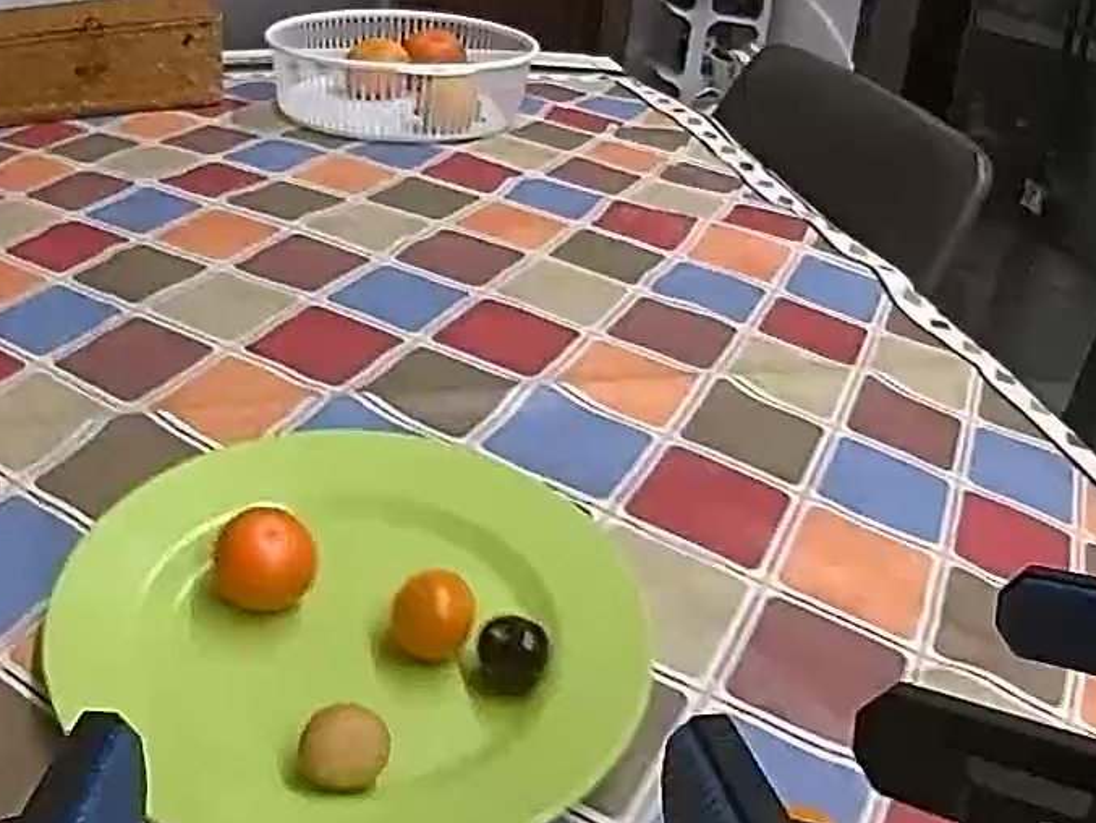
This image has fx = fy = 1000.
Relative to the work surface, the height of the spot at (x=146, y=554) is 16 millimetres.
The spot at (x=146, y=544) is 17 millimetres above the work surface.
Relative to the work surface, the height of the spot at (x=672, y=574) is 0 millimetres.
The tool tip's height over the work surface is 168 millimetres.
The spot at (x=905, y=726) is 167 millimetres above the work surface.
